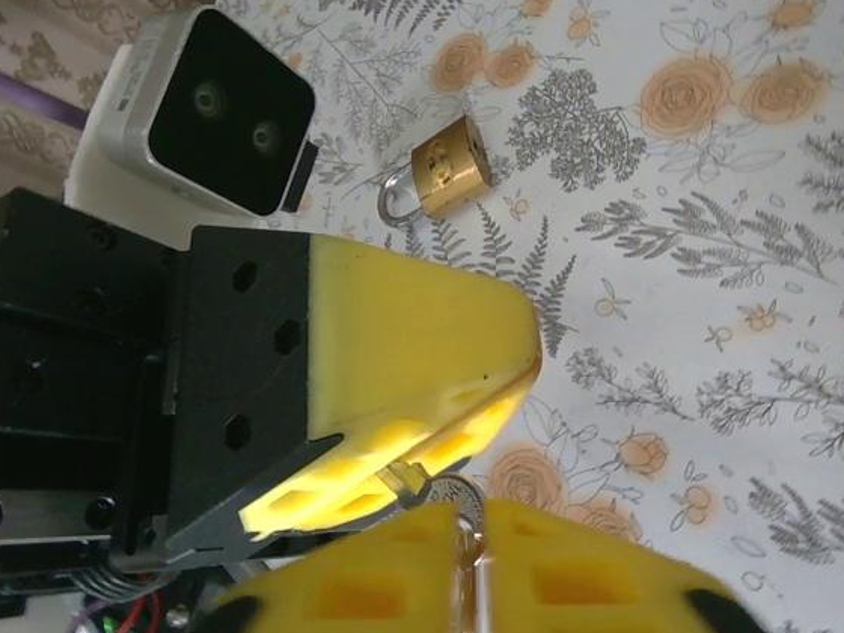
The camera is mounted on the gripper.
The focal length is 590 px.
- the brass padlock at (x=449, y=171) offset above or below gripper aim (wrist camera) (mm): up 3
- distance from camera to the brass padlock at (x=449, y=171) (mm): 316
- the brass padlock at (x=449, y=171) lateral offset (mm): left 7
